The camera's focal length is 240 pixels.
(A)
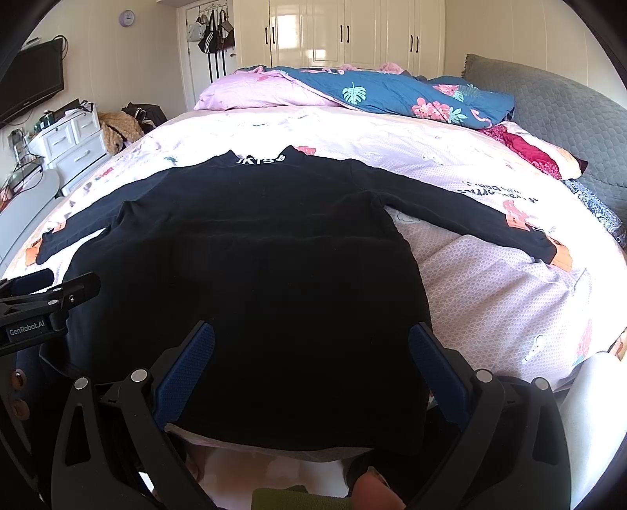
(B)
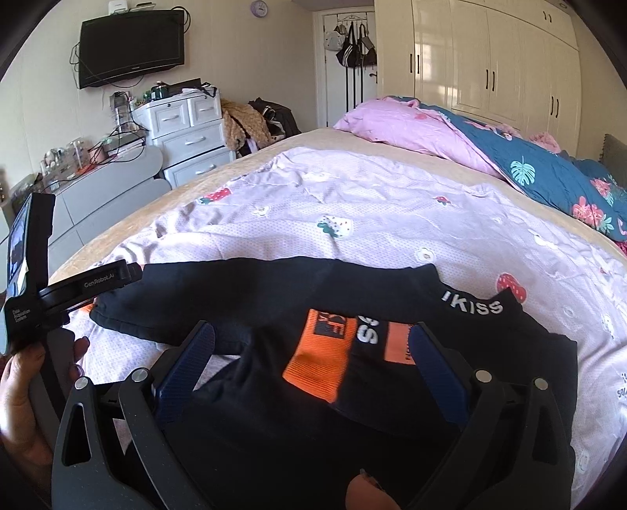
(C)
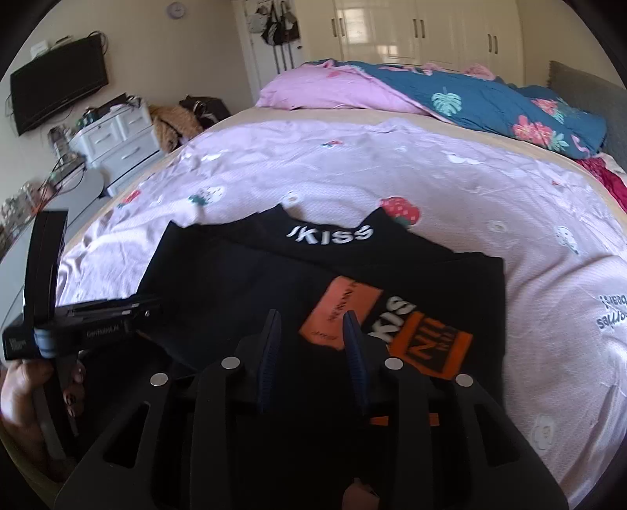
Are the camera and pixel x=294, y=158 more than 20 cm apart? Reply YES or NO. YES
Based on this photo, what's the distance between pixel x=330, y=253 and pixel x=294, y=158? 27 cm
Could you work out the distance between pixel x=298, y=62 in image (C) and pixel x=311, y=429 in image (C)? 344 cm
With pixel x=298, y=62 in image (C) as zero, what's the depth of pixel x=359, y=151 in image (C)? -191 cm
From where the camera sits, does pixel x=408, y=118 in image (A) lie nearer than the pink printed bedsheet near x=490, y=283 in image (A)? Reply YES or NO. NO
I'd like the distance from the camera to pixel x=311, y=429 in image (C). 13 cm
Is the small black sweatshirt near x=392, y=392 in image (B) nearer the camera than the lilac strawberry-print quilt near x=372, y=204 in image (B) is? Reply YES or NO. YES
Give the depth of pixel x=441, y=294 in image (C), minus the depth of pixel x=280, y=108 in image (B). -173 cm
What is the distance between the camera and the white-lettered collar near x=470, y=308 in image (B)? 24 cm
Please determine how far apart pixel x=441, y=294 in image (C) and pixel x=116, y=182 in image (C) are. 160 cm
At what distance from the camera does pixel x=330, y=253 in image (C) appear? 24 cm
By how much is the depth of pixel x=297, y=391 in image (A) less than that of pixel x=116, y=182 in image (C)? 89 cm
